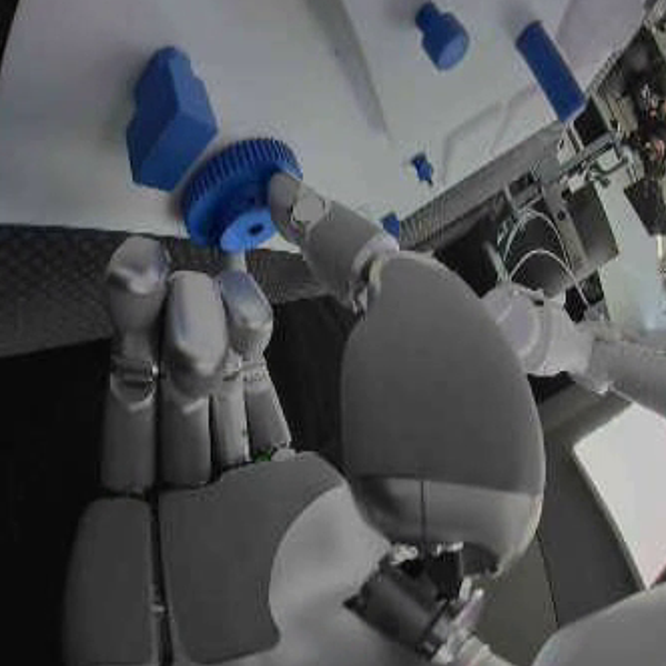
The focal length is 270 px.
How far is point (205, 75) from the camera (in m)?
0.068
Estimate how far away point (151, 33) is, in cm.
4.9
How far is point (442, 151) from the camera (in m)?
0.199
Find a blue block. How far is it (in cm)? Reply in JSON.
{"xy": [173, 121], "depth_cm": 4.9}
